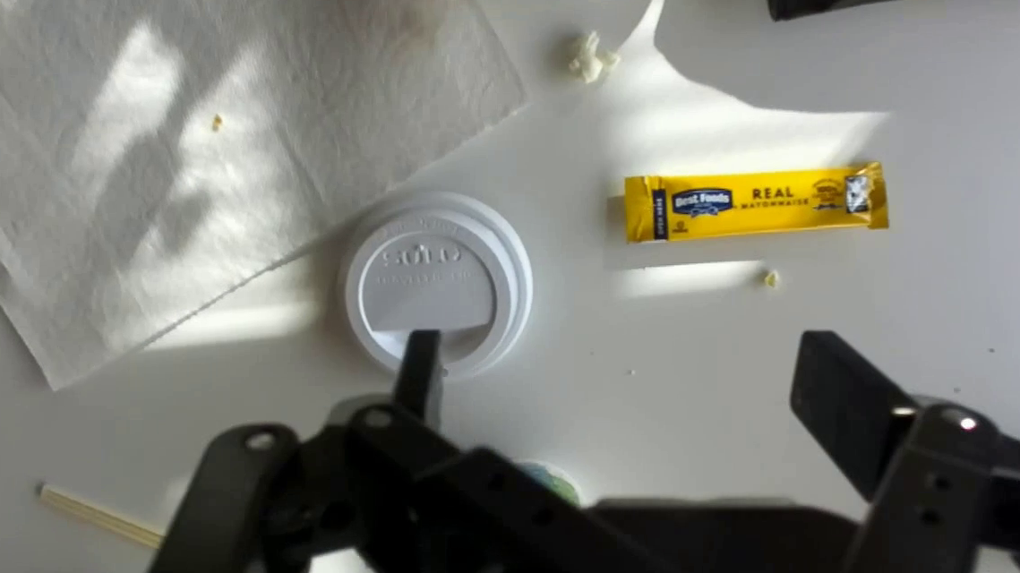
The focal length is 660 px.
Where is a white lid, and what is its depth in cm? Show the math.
Position in the image: (438, 267)
Endpoints: (342, 270), (531, 296)
Size in pixels = √((531 − 342)² + (296 − 270)²) = 191 px
True size ≈ 8.5 cm
Depth = focal length × true size ÷ size in pixels = 660 × 8.5 ÷ 191 = 29.4 cm
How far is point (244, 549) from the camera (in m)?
0.085
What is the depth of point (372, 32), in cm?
27.5
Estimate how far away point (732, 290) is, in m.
0.298
